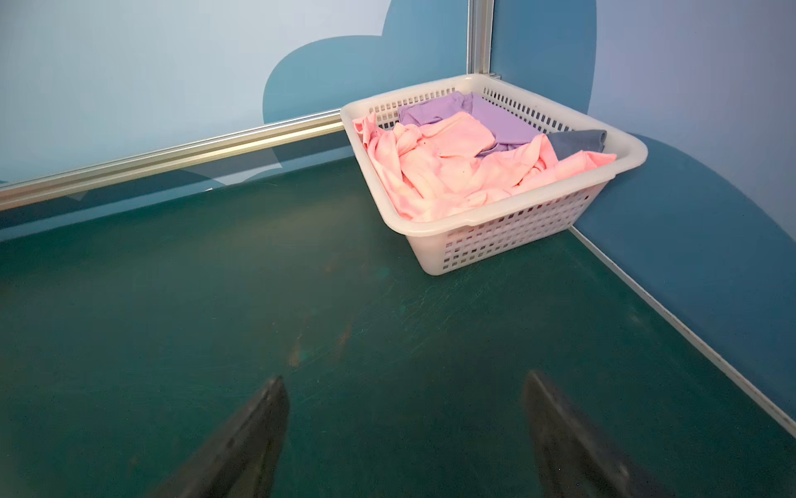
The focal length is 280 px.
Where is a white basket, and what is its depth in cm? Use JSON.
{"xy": [454, 241], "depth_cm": 26.9}
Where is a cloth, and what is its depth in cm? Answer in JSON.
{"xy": [438, 182], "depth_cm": 32.7}
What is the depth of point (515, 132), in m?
0.364
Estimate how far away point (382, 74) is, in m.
0.506
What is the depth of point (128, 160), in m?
0.459
